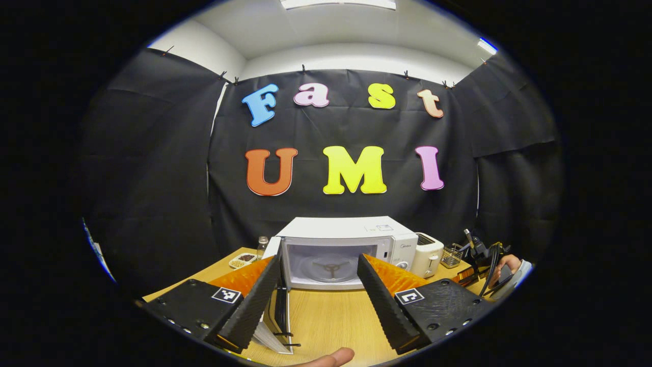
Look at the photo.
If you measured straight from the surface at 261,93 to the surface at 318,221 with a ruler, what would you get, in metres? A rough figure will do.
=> 0.96
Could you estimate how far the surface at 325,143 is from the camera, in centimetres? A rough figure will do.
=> 84
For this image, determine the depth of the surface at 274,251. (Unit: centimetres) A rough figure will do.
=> 32
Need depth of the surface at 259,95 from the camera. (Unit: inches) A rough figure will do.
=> 33
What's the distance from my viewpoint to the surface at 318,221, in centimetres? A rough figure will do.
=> 57
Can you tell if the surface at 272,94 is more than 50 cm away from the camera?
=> yes
